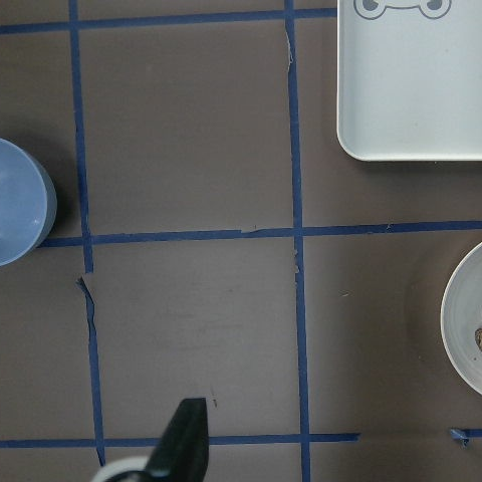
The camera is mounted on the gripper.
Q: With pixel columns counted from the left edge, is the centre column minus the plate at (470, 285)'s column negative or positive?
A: Negative.
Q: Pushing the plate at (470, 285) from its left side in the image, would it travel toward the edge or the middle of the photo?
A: The edge.
